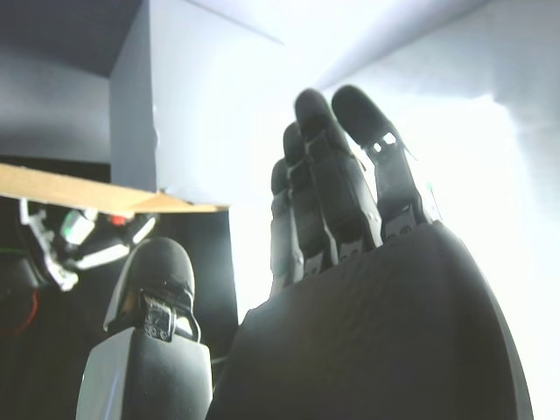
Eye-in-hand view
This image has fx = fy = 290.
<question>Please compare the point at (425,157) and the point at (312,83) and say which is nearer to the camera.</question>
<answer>point at (425,157)</answer>
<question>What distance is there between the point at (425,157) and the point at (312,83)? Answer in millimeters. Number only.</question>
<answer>209</answer>
